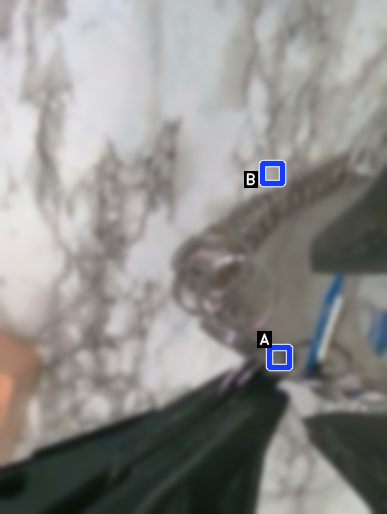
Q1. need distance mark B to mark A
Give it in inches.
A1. 11.6

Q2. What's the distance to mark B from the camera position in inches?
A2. 18.5

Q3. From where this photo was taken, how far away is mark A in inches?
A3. 7.4

